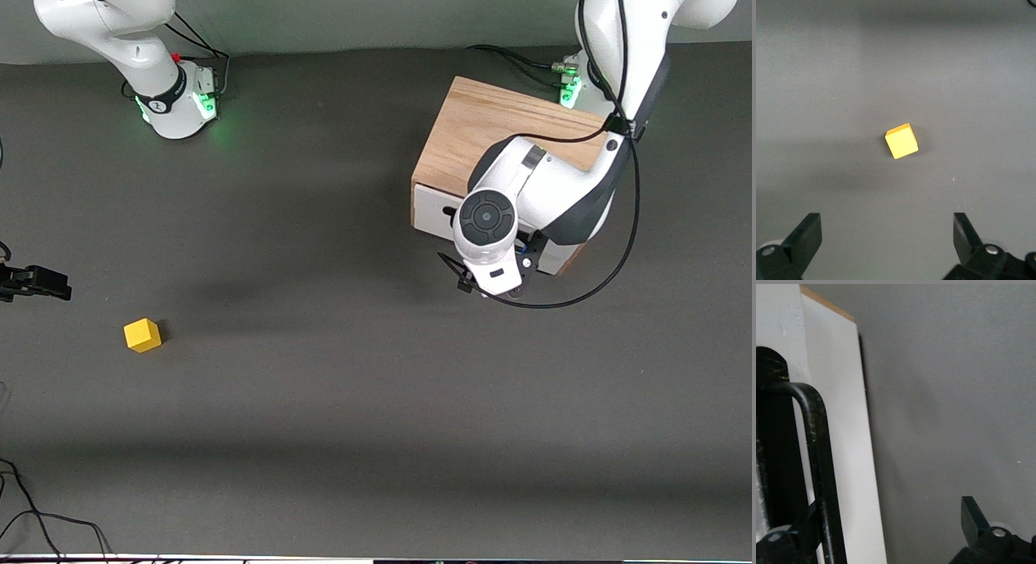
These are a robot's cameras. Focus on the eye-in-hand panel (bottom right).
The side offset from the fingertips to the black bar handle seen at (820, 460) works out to 3 cm to the left.
